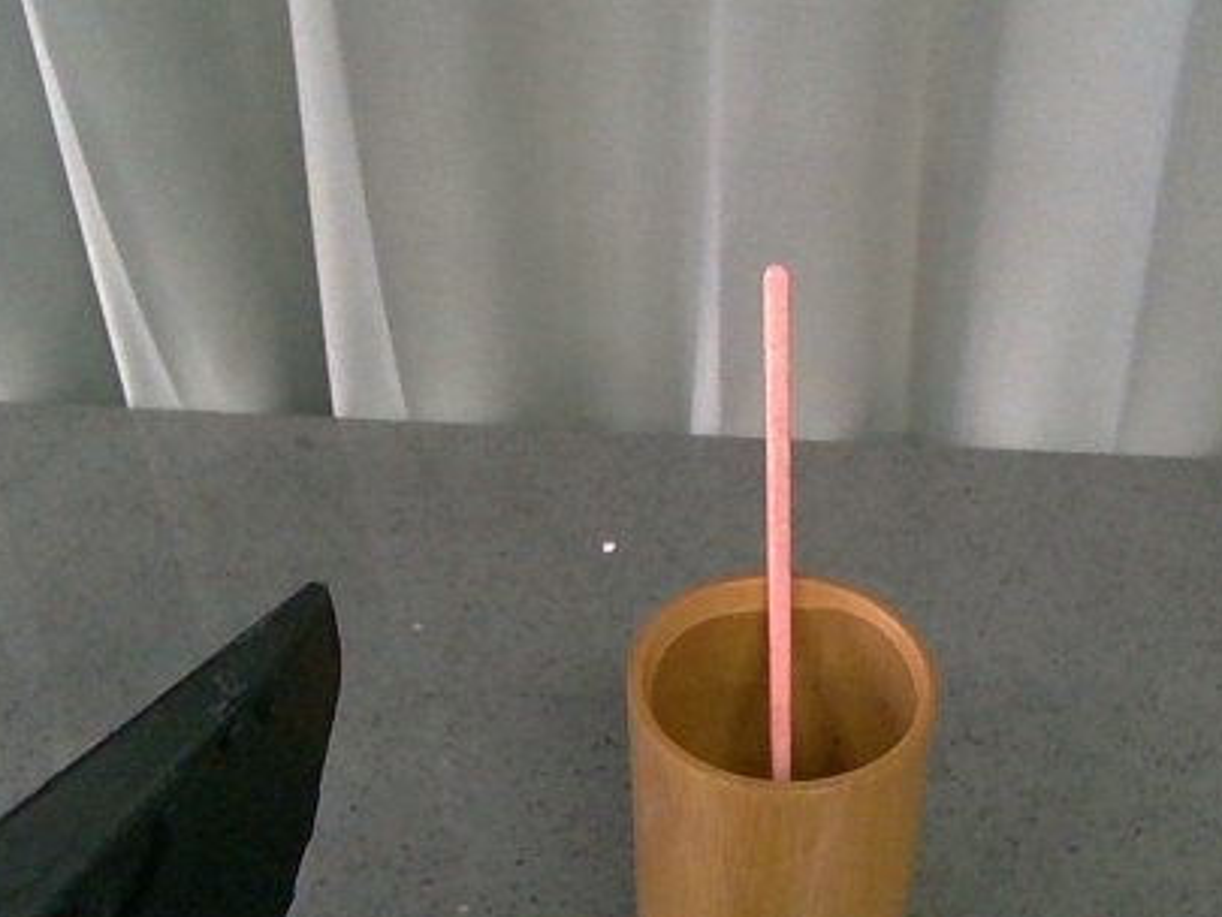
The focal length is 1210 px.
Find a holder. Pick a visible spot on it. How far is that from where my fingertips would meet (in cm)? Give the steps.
Where the fingertips would meet: at (805, 619), depth ≈ 10.0 cm
Holder: at (776, 882), depth ≈ 29.9 cm
Forward = object depth - fingertip depth = 29.9 - 10.0 = 19.9 cm
Right of the fingertips ≈ 0.8 cm
Down from the fingertips ≈ 11.0 cm
Distance = √(forward² + right² + down²) = √(19.9² + 0.8² + 11.0²) = 22.8 cm
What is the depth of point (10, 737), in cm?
47.0
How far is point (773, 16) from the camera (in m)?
0.53
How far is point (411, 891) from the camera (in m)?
0.41
